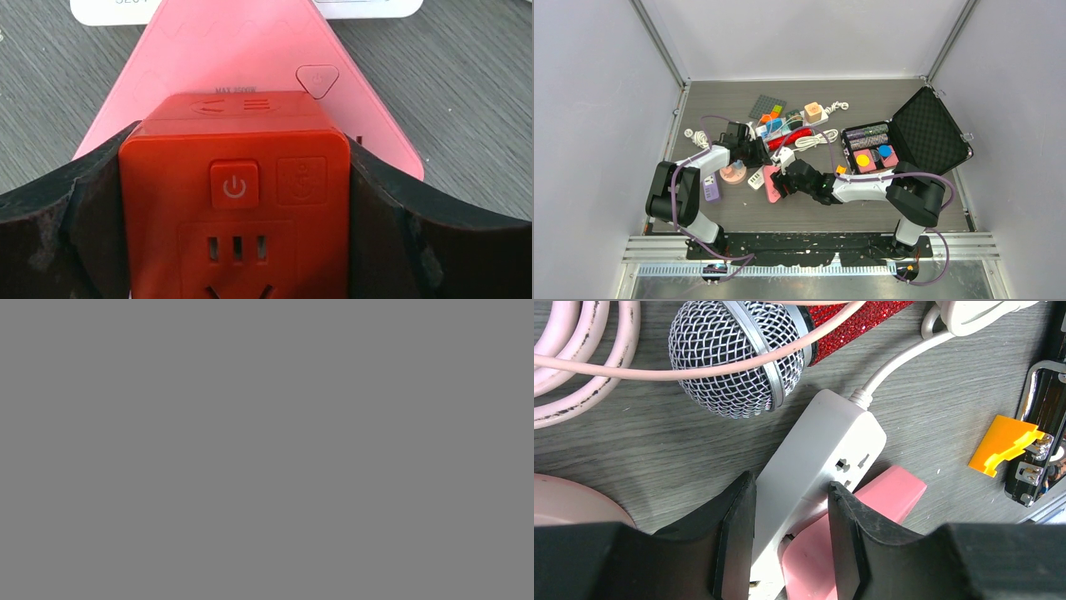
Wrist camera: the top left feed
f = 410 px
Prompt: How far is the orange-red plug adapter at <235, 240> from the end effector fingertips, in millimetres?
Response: Around 47 millimetres.

